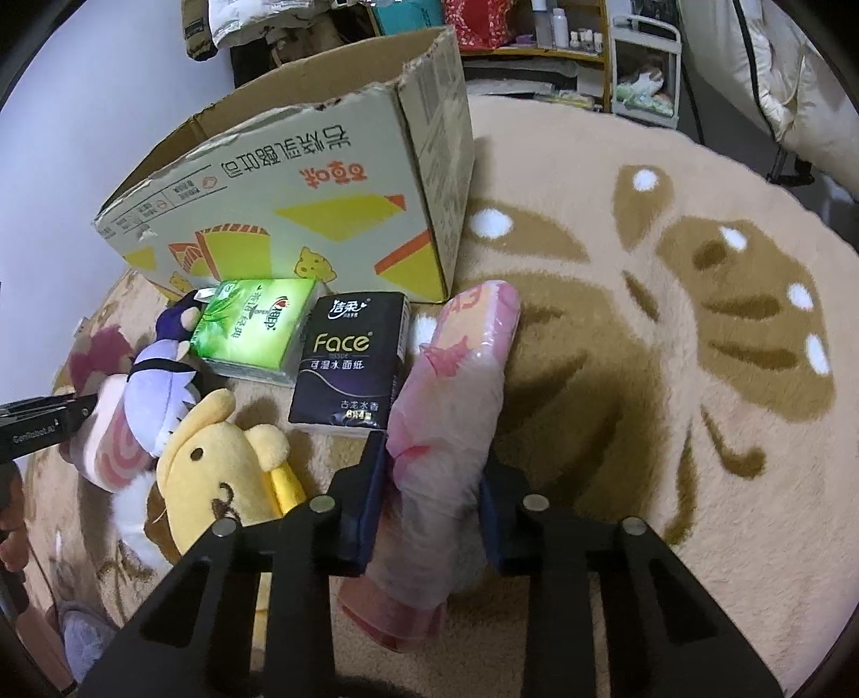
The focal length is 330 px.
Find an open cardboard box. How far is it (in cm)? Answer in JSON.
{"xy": [301, 214], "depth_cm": 11.7}
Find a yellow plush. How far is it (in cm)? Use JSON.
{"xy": [225, 473], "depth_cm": 10.3}
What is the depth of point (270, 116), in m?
0.075
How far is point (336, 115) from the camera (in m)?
0.075
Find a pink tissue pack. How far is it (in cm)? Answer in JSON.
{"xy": [457, 387], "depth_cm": 10.5}
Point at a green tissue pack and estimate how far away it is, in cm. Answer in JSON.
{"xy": [252, 333], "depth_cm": 14.3}
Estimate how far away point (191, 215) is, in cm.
11.7
